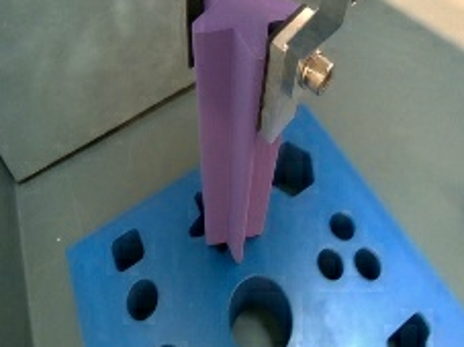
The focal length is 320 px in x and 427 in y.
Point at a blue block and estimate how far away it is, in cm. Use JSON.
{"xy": [366, 317], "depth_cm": 21.2}
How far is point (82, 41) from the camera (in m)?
0.349
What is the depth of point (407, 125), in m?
0.351
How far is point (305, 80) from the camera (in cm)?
11.1
